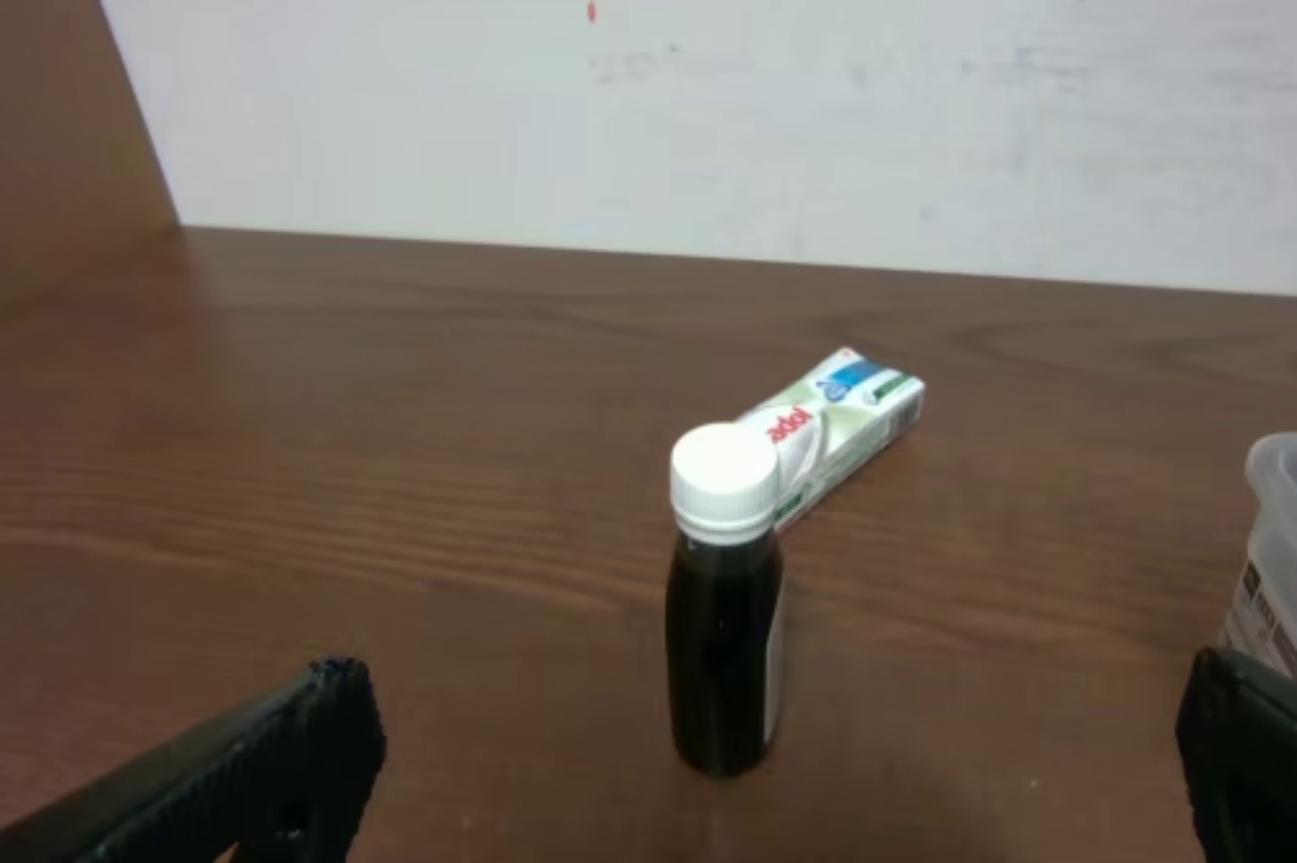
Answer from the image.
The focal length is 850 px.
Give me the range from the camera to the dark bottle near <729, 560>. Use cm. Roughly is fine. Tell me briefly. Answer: The dark bottle near <729, 560> is at a depth of 23 centimeters.
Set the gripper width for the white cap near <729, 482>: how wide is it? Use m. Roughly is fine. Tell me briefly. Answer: To fit around the white cap near <729, 482>, the fingers should spread 0.03 meters.
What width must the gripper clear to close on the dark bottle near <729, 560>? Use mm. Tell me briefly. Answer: The span of the dark bottle near <729, 560> from edge to edge is 34 millimeters.
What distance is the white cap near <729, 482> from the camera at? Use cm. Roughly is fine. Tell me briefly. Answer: Relative to the camera, the white cap near <729, 482> sits at a depth of 23 centimeters.
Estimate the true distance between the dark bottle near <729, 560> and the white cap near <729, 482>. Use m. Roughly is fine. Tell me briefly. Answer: Straight-line distance, the dark bottle near <729, 560> to the white cap near <729, 482>: 0.02 meters.
